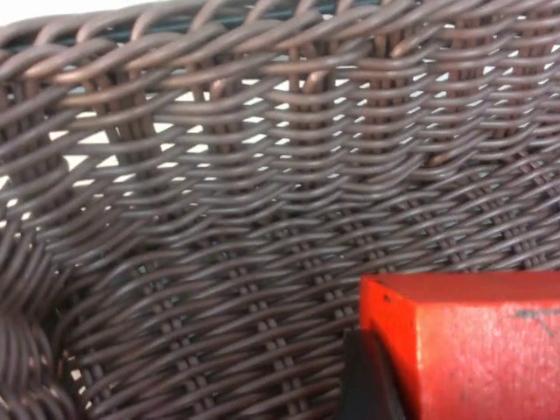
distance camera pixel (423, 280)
Depth: 11.5 centimetres.
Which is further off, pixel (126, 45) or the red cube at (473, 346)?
Probably pixel (126, 45).
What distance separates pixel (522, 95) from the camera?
Maybe 16.7 centimetres.
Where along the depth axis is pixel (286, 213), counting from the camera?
About 16.5 centimetres from the camera.
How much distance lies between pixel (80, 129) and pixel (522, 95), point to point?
They're about 12.9 centimetres apart.
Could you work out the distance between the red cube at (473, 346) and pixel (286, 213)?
My estimate is 8.6 centimetres.
